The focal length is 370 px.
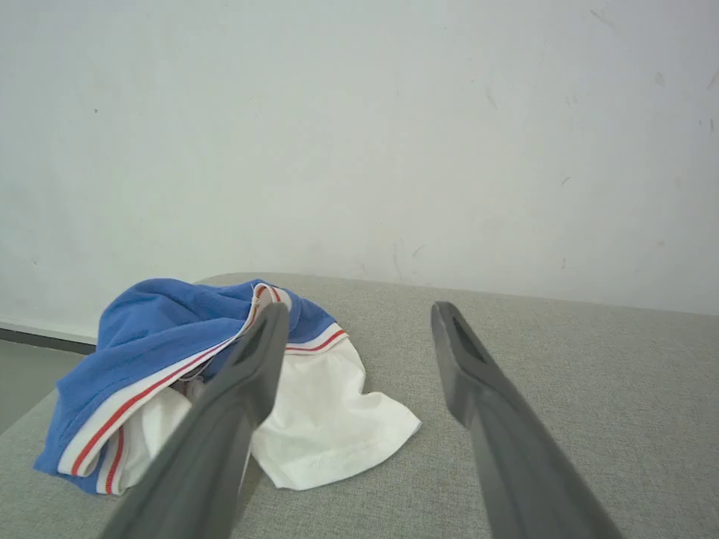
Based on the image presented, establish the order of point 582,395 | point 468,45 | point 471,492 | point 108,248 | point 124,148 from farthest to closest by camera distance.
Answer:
point 108,248 > point 124,148 > point 468,45 > point 582,395 > point 471,492

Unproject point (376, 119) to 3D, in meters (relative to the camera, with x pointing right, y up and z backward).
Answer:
(0.023, 0.214, -0.521)

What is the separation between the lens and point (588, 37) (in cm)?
41.7

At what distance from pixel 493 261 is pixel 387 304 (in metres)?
0.25

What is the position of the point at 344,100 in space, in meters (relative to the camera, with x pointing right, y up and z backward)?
(-0.022, 0.239, -0.519)

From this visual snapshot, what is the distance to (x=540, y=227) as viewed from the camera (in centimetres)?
54.2

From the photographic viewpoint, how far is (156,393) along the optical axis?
24.9 centimetres

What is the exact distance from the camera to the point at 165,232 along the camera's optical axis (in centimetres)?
70.8

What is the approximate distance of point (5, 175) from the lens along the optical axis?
0.73 m

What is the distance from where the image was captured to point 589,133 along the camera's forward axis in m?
0.47

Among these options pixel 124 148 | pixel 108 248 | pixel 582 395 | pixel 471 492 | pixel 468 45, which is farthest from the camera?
pixel 108 248

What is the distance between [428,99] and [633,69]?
25.0cm

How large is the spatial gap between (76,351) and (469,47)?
3.698 ft

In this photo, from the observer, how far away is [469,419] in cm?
7.3

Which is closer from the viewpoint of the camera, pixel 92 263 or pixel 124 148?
pixel 124 148

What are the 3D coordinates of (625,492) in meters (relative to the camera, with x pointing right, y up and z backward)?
(0.161, -0.136, -0.216)

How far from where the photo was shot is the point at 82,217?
0.74 metres

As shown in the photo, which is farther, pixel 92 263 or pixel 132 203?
pixel 92 263

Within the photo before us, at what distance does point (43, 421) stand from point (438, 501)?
0.32 m

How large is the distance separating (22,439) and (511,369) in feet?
1.32

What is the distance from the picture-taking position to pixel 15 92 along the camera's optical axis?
0.63 meters

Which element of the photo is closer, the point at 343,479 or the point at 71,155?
the point at 343,479

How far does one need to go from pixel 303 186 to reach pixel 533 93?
35.6 centimetres
